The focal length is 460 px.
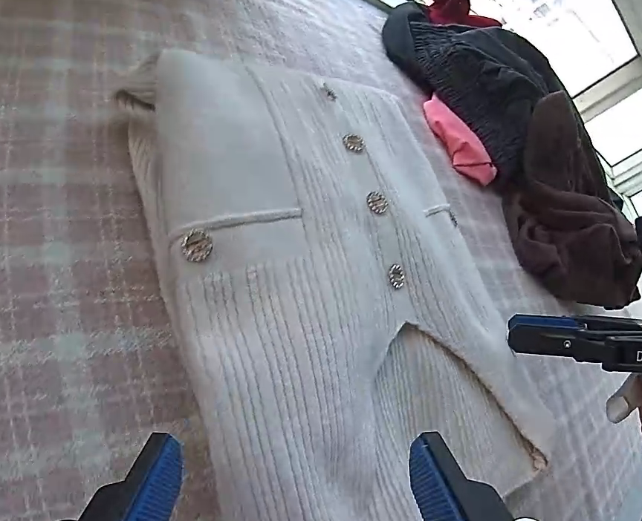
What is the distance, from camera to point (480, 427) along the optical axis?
0.791 feet

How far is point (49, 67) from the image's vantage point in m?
0.18

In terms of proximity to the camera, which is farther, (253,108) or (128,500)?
(253,108)

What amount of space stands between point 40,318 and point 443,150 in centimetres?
37.6

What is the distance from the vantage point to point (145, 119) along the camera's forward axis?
0.20 m

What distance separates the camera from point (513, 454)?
0.828 ft

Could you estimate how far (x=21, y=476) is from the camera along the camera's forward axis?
103mm

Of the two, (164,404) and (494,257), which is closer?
(164,404)

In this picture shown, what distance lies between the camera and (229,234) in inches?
6.79

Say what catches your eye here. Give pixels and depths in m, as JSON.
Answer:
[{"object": "cream ribbed-knit buttoned cardigan", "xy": [304, 292], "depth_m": 0.180}]

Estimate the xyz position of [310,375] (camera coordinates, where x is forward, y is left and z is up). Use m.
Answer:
(0.167, 0.004, -0.043)

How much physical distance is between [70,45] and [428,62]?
1.217ft

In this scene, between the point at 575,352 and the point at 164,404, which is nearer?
the point at 164,404

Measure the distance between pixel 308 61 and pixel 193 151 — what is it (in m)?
0.18

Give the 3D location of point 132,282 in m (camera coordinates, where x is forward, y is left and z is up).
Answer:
(0.159, 0.070, -0.007)

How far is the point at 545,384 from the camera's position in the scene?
33.9 cm

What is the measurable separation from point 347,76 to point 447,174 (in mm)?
122

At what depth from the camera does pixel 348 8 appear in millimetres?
447
